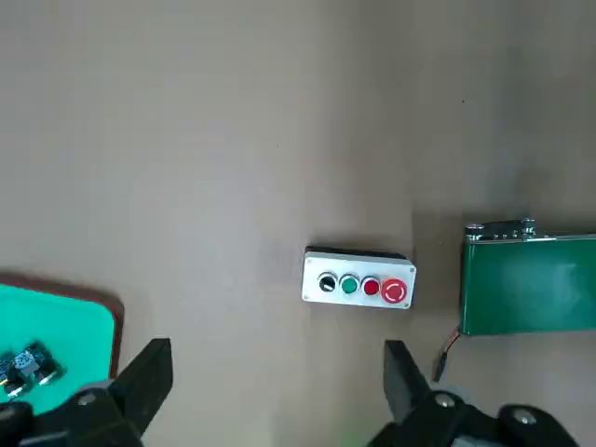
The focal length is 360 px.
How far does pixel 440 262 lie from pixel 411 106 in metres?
0.263

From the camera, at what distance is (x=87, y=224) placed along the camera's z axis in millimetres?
599

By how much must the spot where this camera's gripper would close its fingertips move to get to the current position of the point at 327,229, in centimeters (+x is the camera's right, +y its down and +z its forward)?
(5.5, -4.9, 44.8)

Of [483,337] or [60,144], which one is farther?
[483,337]

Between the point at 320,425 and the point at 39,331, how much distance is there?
1.741 feet

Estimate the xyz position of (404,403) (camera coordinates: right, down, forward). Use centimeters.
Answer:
(3.2, 5.4, 11.0)

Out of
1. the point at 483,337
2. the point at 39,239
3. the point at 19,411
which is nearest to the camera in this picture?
the point at 19,411

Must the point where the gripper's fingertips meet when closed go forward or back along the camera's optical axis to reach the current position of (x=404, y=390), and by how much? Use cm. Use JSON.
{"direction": "back", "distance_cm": 4.7}

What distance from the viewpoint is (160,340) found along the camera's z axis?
14.1 centimetres

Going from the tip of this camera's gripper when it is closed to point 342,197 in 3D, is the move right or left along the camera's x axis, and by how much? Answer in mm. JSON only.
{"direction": "right", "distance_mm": 78}

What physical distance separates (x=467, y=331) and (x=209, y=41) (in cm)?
60.5

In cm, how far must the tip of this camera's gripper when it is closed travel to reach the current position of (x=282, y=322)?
49.5

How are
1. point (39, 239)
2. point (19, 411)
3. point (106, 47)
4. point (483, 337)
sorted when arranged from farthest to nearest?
point (483, 337) > point (39, 239) > point (106, 47) > point (19, 411)

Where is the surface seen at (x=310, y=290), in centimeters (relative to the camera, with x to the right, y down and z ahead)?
(1.7, 9.4, 55.4)

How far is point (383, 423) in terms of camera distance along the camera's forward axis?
2.223 feet

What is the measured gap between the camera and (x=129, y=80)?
1.820ft

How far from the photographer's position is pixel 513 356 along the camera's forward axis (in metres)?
0.656

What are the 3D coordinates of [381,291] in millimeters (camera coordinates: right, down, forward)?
(123, 94, 544)

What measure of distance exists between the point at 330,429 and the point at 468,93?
640mm

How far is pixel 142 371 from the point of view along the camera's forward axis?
4.54 inches

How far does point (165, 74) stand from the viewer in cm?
55.4

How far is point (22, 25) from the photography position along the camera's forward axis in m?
0.538

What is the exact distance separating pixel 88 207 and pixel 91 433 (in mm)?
602

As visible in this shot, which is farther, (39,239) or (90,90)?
(39,239)

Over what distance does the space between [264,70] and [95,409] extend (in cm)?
54.5

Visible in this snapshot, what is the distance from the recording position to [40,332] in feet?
2.040
